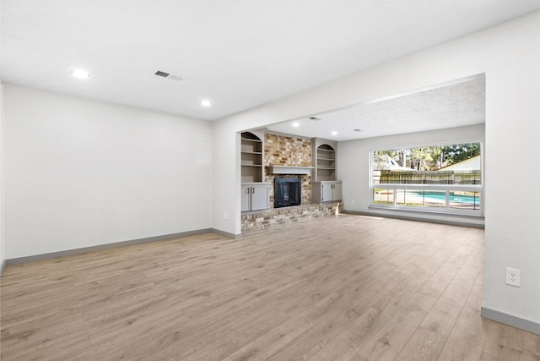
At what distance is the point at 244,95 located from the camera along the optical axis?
3.85m

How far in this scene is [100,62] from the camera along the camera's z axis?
2764mm

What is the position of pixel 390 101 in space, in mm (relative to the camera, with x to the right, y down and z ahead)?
(2067, -1363, 4250)

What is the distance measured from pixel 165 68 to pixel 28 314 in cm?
278

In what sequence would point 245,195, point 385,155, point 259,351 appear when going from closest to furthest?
point 259,351, point 245,195, point 385,155

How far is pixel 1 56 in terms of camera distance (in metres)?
2.60

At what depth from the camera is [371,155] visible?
8.00 m

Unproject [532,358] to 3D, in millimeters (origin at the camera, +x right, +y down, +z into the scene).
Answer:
(1740, 1173, 1637)

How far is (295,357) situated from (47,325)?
203 cm

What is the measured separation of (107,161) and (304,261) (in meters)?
3.63

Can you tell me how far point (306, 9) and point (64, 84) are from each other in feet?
11.3

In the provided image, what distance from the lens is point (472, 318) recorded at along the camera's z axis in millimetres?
2102

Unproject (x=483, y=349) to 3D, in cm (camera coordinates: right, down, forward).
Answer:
(149, 117, 172)

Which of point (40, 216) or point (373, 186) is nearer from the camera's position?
point (40, 216)

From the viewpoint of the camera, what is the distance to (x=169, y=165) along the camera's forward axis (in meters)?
4.89

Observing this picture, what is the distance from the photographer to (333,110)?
3311 mm

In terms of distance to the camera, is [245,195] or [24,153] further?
[245,195]

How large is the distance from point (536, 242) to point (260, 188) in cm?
479

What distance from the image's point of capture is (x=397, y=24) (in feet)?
6.91

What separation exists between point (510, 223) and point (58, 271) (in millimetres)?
4898

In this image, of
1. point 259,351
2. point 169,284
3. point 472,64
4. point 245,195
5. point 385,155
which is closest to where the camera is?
point 259,351

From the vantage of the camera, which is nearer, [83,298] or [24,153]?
[83,298]

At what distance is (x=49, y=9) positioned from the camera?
6.25 ft
